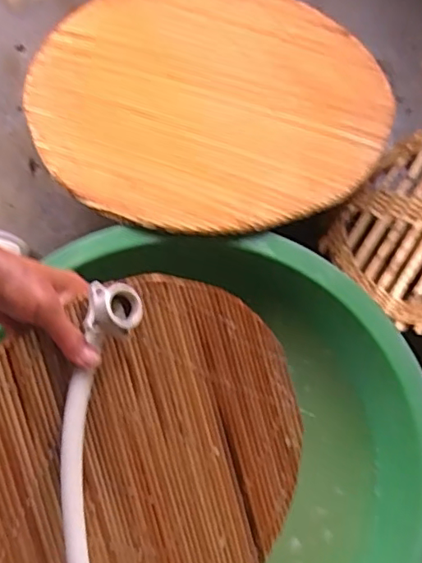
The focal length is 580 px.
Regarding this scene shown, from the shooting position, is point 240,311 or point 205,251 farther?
point 205,251

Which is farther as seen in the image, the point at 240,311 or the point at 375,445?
the point at 375,445

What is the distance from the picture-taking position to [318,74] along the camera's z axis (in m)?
1.091

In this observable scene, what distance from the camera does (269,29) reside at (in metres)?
1.173

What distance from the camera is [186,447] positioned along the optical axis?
0.539 meters

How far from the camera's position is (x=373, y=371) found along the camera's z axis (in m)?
0.918

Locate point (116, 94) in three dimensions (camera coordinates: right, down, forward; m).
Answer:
(-0.168, -0.327, 1.044)

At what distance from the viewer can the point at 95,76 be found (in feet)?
3.527

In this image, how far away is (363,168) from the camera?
0.975 m

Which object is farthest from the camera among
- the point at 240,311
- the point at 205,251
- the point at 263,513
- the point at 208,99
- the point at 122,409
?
the point at 208,99

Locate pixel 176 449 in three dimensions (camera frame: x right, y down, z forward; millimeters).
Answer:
(-32, 159, 533)

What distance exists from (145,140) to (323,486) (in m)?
0.647

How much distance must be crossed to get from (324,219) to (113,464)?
0.702 meters

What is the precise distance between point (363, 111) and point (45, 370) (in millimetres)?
817

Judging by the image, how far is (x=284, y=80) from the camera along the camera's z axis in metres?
1.072

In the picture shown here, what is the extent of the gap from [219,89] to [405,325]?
1.676 feet

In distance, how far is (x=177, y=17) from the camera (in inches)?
45.17

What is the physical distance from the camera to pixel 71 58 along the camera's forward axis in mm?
1107

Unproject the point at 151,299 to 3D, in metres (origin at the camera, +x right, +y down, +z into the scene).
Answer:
(-0.052, 0.016, 0.497)

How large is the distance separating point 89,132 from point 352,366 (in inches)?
22.96

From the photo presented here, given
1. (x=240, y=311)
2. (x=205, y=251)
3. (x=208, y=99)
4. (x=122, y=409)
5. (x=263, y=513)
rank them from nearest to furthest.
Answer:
1. (x=122, y=409)
2. (x=240, y=311)
3. (x=263, y=513)
4. (x=205, y=251)
5. (x=208, y=99)

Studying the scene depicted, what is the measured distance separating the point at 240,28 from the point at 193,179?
1.302 ft

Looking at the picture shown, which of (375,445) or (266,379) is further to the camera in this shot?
(375,445)
